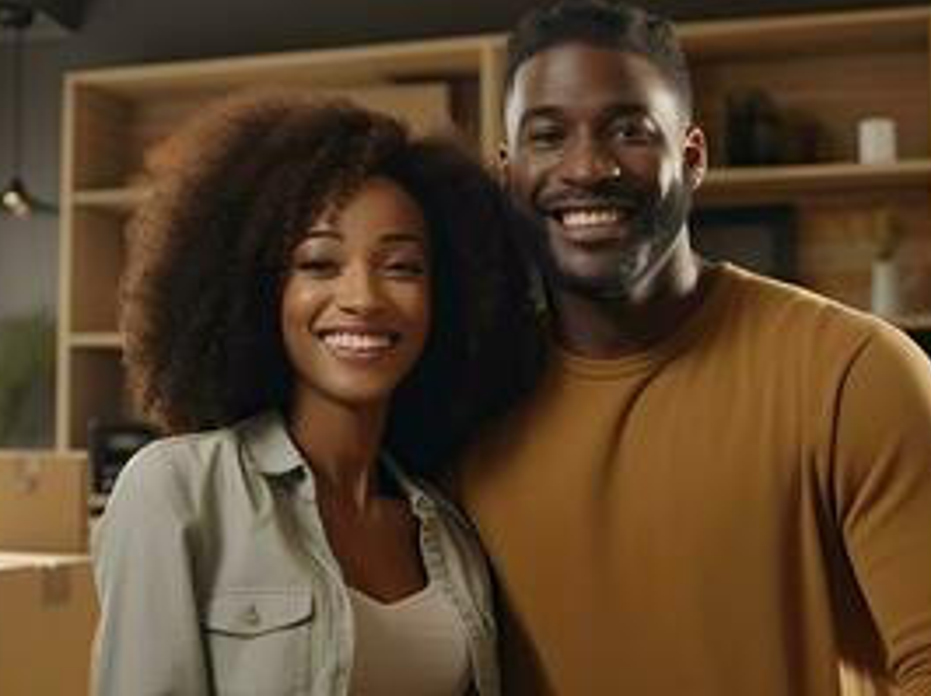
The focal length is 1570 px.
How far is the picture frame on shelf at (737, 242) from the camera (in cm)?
395.5
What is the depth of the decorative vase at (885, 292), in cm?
373.2
